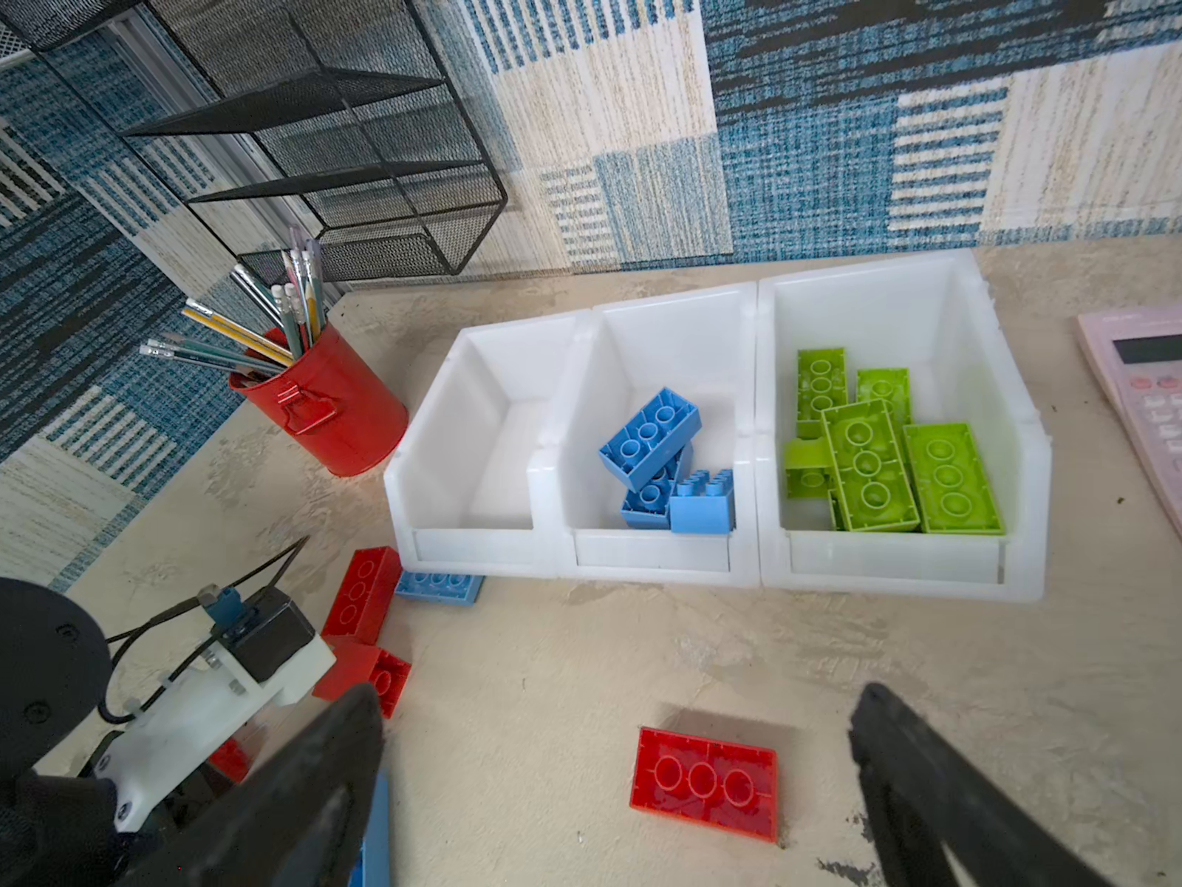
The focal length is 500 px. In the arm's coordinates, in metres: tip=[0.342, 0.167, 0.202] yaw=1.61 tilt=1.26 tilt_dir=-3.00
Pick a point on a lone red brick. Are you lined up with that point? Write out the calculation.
Lone red brick: pixel (705, 784)
Going straight down, the gripper lands at: (744, 856)
Error right in the image ≈ -0.010 m
Error up in the image ≈ 0.022 m
Image right, in the arm's axes = (cos(yaw), sin(yaw)) = (cos(1.61), sin(1.61)) = (-0.039, 0.999)
Image up, in the arm's axes = (-sin(yaw), cos(yaw)) = (-0.999, -0.039)
Move = error right × image right + error up × image up = -0.010 × (-0.039, 0.999) + 0.022 × (-0.999, -0.039) = (-0.022, -0.011) m
Target = tip + move = (0.342, 0.167) + (-0.022, -0.011) = (0.320, 0.156) m
Length of the move = √((-0.022)² + (-0.011)²) = 0.025 m
Lined up (within 0.02 m)? 0.025 ≥ 0.02, so no
